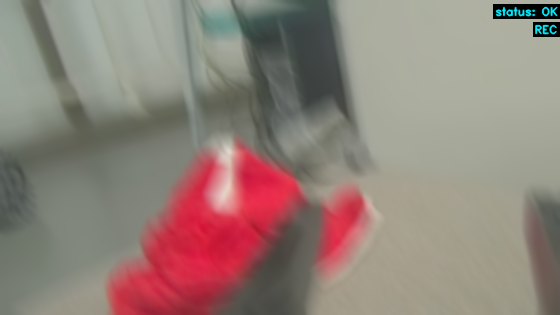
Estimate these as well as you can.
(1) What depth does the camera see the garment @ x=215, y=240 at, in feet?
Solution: about 1.3 feet
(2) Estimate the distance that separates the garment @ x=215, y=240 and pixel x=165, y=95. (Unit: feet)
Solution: about 7.9 feet
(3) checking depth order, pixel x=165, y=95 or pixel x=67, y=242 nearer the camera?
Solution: pixel x=67, y=242
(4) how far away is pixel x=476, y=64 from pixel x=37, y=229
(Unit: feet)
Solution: about 5.1 feet
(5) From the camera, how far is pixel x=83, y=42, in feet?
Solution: about 8.2 feet
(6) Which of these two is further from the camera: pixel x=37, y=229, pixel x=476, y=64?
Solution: pixel x=37, y=229
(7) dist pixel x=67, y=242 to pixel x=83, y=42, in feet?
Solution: about 3.7 feet
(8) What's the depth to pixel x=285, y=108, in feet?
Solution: about 5.5 feet
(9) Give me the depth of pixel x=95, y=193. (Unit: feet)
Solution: about 6.6 feet
